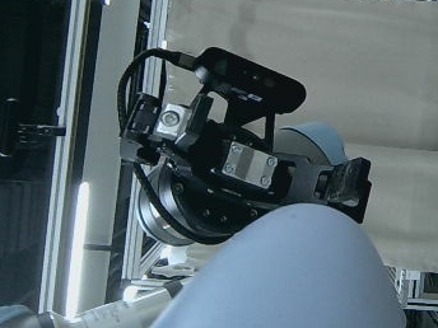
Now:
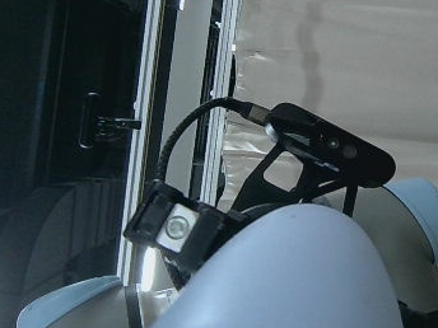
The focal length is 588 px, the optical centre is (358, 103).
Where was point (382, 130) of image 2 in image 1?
hidden
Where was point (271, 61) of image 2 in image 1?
hidden
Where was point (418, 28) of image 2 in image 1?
[352, 31]
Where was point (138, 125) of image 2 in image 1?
[62, 132]
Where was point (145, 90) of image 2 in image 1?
[70, 95]
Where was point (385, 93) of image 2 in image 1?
[320, 95]
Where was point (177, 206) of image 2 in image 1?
moved
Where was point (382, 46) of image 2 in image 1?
[317, 48]
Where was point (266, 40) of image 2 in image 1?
[198, 41]
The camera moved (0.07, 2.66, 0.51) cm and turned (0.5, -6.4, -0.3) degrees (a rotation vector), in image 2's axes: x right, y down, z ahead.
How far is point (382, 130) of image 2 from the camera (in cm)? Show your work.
Match in image 1: hidden, so can't triangulate
Depth ≈ 195.2 cm
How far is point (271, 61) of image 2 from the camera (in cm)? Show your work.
Match in image 1: hidden, so can't triangulate
Depth ≈ 198.8 cm
